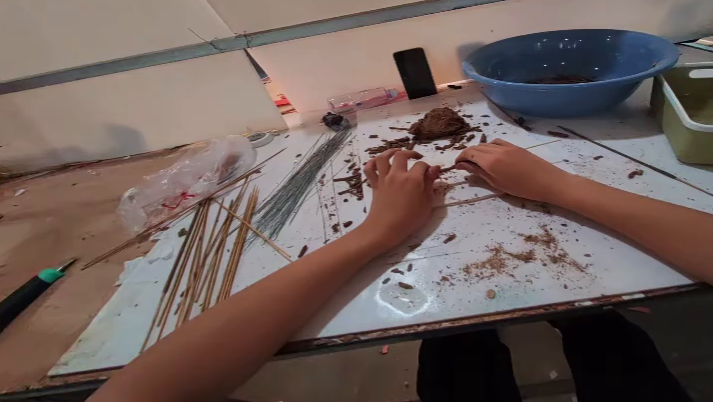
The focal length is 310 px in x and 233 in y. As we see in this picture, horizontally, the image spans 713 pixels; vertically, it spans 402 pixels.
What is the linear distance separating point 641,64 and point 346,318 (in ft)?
2.466

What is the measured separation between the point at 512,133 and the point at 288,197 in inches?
17.22

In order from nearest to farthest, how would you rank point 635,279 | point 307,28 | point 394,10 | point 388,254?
point 635,279
point 388,254
point 394,10
point 307,28

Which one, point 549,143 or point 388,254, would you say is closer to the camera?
point 388,254

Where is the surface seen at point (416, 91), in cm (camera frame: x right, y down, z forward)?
(14.6, -36.8, 72.5)

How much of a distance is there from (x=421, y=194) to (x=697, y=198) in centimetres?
34.9

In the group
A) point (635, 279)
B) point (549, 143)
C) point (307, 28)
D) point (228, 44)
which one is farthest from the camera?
point (228, 44)

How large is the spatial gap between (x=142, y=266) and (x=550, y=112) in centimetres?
77.3

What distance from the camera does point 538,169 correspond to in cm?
35.1

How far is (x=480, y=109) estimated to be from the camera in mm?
611

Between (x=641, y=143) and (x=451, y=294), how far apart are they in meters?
0.428

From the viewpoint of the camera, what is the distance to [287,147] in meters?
0.767

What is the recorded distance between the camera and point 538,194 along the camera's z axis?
362 mm

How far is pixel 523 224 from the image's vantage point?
0.385 meters

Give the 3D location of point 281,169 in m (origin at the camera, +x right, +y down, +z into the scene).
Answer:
(-0.151, -0.091, 0.689)

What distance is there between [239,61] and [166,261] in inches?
22.34

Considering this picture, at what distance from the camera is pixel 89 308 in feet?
1.899

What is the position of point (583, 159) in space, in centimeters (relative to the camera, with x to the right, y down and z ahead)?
(35.4, -7.8, 42.4)

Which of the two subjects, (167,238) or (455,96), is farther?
(455,96)

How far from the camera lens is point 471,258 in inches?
15.01

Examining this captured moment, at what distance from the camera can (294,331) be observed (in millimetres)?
391

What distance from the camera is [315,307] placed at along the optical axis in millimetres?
393

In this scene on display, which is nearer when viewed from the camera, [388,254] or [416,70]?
[388,254]
